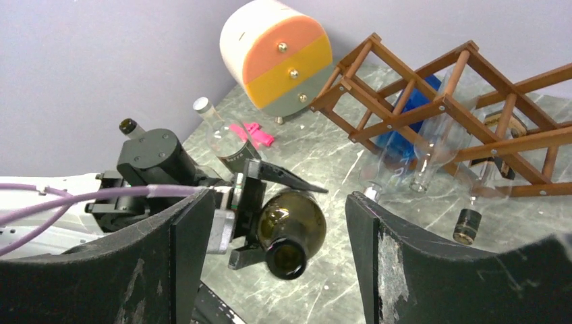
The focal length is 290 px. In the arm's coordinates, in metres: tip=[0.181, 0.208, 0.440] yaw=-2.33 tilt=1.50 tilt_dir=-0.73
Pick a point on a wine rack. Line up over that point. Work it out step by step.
Wine rack: pixel (442, 108)
Spot straight below the gripper: (366, 318)
Offset right in the image ≈ 0.157 m
Offset up in the image ≈ 0.223 m
Image right, in the arm's axes = (cos(yaw), sin(yaw)) = (cos(-2.33), sin(-2.33)) = (-0.688, -0.725)
Image up, in the arm's axes = (-sin(yaw), cos(yaw)) = (0.725, -0.688)
Move = offset right * image right + offset up * image up = 0.157 * (-0.688, -0.725) + 0.223 * (0.725, -0.688) = (0.054, -0.267) m
Goal = tip + move = (0.181, 0.208) + (0.054, -0.267) = (0.235, -0.059) m
Distance to move = sqrt(0.054^2 + (-0.267)^2) = 0.272 m
Lined up already (within 0.02 m)? 0.272 >= 0.02, so no
